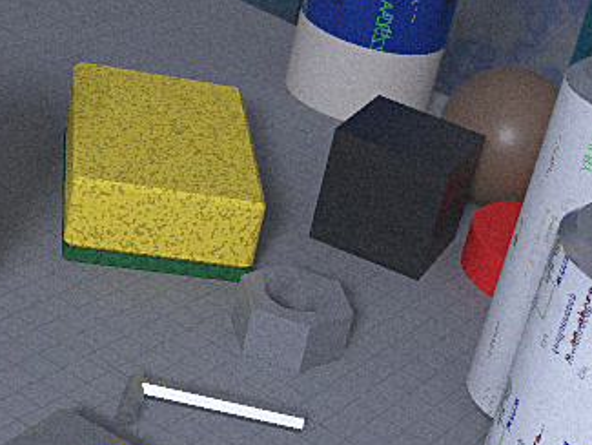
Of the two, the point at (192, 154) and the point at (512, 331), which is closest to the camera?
point at (512, 331)
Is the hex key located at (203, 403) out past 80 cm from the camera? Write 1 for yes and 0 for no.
0
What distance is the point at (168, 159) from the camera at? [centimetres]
60.0
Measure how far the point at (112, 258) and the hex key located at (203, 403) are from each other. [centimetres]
9.5
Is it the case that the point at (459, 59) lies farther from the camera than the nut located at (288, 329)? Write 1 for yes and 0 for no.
1
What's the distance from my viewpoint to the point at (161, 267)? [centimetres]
59.1
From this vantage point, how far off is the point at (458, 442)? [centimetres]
53.2
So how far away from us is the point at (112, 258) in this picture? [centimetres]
58.7
